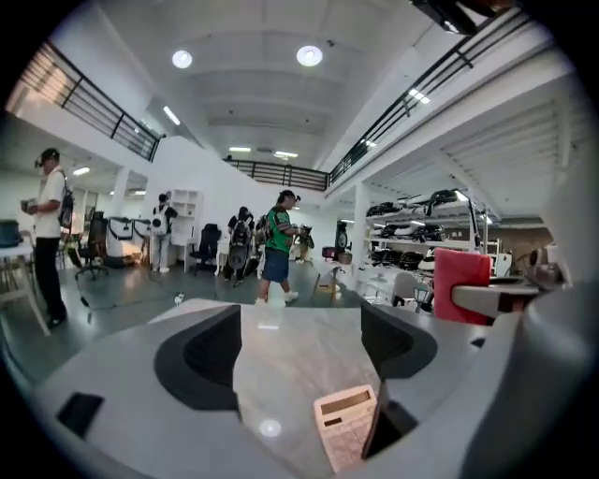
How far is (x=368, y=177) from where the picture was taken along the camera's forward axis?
255.1 centimetres

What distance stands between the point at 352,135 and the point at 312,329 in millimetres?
5903

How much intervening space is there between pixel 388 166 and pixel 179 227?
14.905 feet

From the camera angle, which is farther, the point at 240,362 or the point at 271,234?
the point at 271,234

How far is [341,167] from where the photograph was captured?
14.389 feet

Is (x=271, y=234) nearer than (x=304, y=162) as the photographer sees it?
Yes

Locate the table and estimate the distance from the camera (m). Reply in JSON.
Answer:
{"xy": [298, 351], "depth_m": 0.332}

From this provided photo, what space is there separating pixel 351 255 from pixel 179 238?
11.707ft

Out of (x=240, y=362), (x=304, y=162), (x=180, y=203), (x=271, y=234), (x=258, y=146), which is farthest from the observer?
(x=304, y=162)

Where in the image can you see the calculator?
(345, 428)

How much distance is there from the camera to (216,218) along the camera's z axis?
309.0cm

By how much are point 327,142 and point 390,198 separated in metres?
3.952

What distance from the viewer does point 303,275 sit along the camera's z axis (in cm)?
389.8

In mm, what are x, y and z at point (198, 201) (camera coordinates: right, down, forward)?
(-2477, -872, 2866)

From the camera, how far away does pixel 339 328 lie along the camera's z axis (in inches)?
18.15

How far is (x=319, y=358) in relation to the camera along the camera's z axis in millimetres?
308

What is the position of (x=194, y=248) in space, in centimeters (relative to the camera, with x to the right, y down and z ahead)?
(-248.3, 23.6, 275.9)

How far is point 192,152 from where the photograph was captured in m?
2.689

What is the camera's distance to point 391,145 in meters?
1.792
